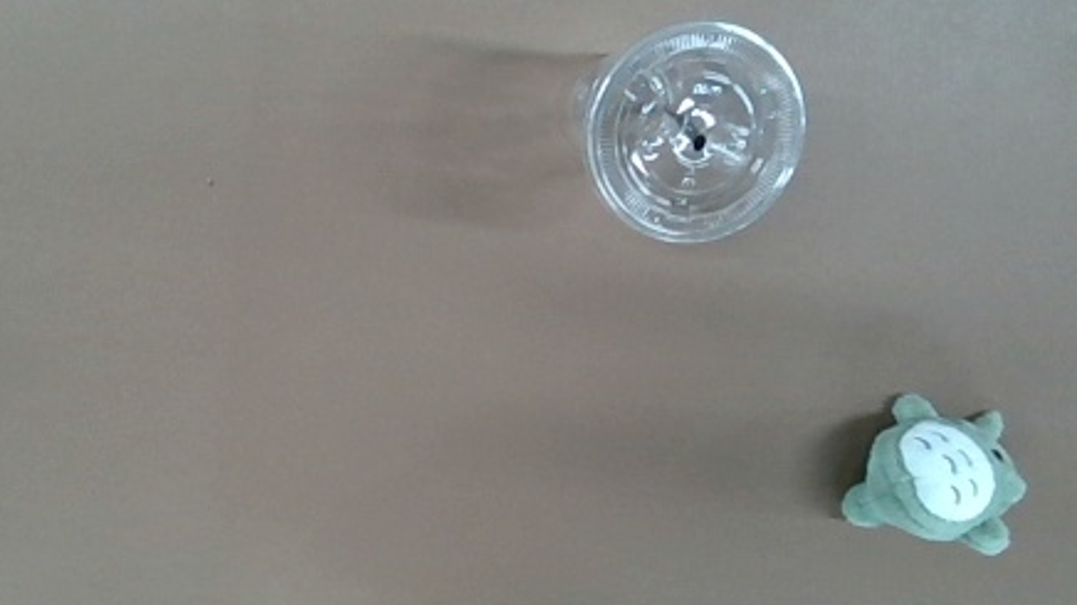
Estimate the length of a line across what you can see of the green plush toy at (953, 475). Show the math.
Actual span ≈ 10.0 cm
Edges: (871, 456), (1023, 491)
Span in pixels = √((1023 − 871)² + (491 − 456)²) = 156 px
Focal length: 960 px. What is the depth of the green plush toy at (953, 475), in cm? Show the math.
Distance from the camera = focal length × actual span ÷ span in pixels = 960 × 10.0 ÷ 156 = 61.5 cm
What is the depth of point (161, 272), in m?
0.579
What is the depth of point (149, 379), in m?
0.599
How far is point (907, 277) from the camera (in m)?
0.604
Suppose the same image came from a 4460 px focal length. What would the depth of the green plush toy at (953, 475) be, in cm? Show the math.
Distance from the camera = focal length × actual span ÷ span in pixels = 4460 × 10.0 ÷ 156 = 285.9 cm
